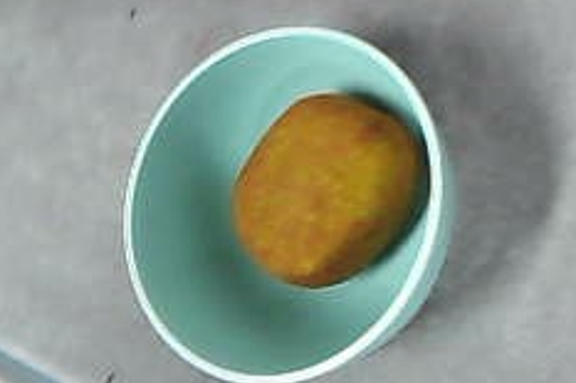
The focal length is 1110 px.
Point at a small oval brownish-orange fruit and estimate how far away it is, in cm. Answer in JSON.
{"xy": [327, 184], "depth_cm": 37.5}
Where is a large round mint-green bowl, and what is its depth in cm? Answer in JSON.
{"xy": [250, 329], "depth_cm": 38.5}
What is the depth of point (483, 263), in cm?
38.9
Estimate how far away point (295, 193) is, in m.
0.378
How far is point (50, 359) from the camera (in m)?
0.457
